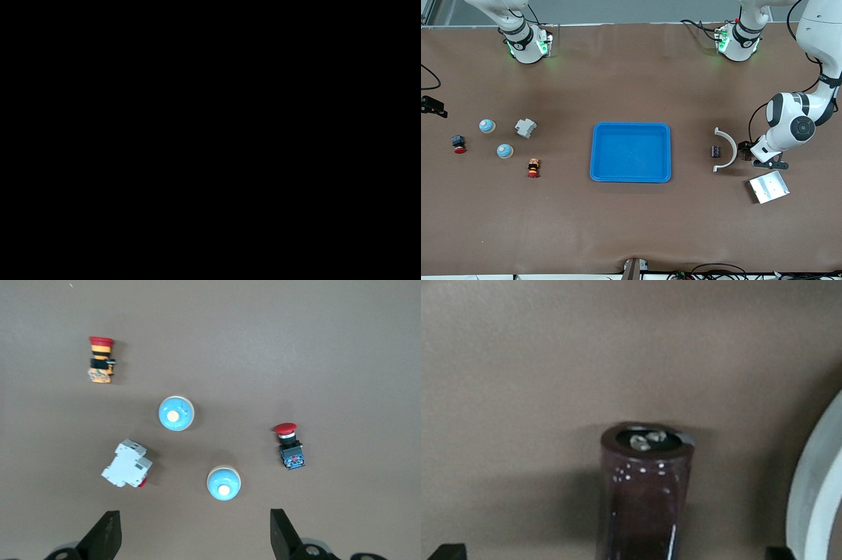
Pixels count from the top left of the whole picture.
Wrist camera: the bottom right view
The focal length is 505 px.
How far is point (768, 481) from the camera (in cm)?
17.9
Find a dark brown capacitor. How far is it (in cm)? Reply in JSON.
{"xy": [645, 522], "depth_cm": 15.5}
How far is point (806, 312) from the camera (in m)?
0.162
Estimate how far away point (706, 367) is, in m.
0.168
